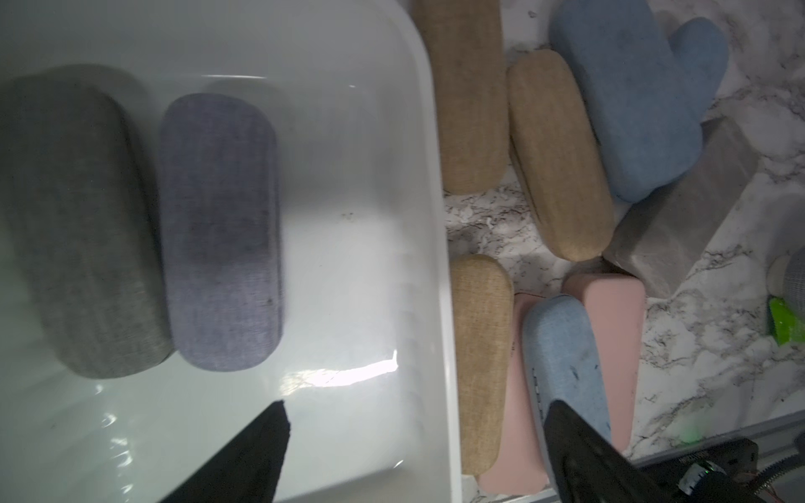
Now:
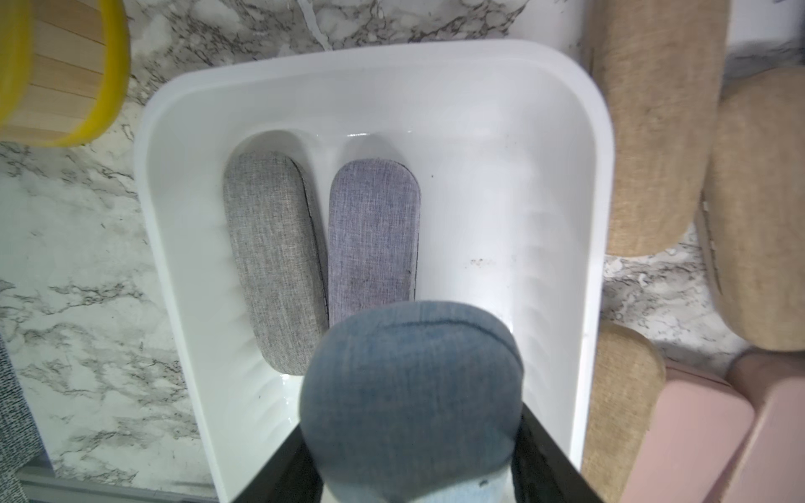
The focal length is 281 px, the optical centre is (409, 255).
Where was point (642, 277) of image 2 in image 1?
[489, 220]
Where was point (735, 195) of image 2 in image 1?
[530, 136]
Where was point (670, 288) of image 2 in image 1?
[510, 228]
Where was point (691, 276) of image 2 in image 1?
[522, 216]
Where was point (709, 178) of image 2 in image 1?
[513, 126]
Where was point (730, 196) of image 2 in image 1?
[527, 137]
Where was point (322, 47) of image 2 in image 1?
out of view
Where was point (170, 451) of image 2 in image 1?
out of view
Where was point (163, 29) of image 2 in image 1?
out of view
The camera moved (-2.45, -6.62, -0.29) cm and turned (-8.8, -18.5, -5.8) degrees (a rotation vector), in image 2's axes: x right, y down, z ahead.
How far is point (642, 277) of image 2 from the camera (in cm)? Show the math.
In image 1: (489, 220)
Lens distortion: small
Corrected for the turn = (489, 220) rotated by (8.8, 18.5, 5.8) degrees = (613, 180)
Shift in y = 180 − 277 = -97 px
Pixels from centre = 180 − 255 = -75 px
Depth = (focal length × move down − pixels from centre × move ahead) ÷ shift = (281 × (-6.62) − (-75) × (-0.29)) ÷ (-97) = (-1860.22 − 21.75) ÷ (-97) = -1881.97 ÷ (-97) = 19.4 cm
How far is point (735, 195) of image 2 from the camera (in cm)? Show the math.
In image 1: (530, 136)
Lens distortion: small
Corrected for the turn = (530, 136) rotated by (8.8, 18.5, 5.8) degrees = (700, 65)
Shift in y = 65 − 195 = -130 px
Pixels from centre = 65 − 255 = -190 px
Depth = (focal length × move down − pixels from centre × move ahead) ÷ shift = (281 × (-6.62) − (-190) × (-0.29)) ÷ (-130) = (-1860.22 − 55.1) ÷ (-130) = -1915.32 ÷ (-130) = 14.7 cm
